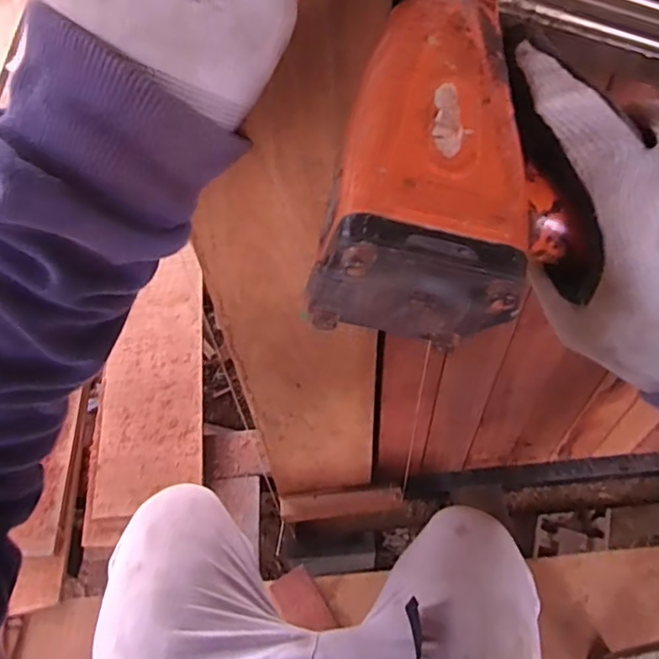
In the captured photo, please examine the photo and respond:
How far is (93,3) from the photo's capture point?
0.593 ft

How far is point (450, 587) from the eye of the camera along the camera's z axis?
25.06 inches

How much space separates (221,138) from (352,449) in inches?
22.16

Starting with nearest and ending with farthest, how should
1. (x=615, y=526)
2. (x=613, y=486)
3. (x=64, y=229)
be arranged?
(x=64, y=229), (x=613, y=486), (x=615, y=526)

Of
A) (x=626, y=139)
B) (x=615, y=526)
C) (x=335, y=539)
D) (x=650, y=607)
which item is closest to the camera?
(x=626, y=139)

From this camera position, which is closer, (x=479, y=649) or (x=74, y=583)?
(x=479, y=649)

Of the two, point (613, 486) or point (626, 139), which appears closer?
point (626, 139)

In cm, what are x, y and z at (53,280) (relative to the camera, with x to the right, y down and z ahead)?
(-9.9, -1.8, 20.7)

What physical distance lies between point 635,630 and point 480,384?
50.6 centimetres

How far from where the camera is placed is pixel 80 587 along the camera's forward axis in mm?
922

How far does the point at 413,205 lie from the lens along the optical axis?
0.157 metres

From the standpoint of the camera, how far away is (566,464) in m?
0.895

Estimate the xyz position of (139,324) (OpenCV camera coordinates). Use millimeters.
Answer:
(-387, -9, 1173)

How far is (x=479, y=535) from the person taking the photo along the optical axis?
696 millimetres

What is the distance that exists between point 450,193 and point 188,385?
98.4 cm

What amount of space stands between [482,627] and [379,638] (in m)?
0.107

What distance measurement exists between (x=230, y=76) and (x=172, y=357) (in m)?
0.979

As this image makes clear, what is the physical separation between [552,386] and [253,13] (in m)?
0.602

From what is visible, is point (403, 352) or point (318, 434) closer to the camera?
point (403, 352)

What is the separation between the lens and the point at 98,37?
0.186 m

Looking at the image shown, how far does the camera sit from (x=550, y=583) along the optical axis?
89.4 centimetres

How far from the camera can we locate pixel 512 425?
771 mm

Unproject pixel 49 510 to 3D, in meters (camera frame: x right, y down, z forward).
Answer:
(-0.473, 0.306, 0.975)
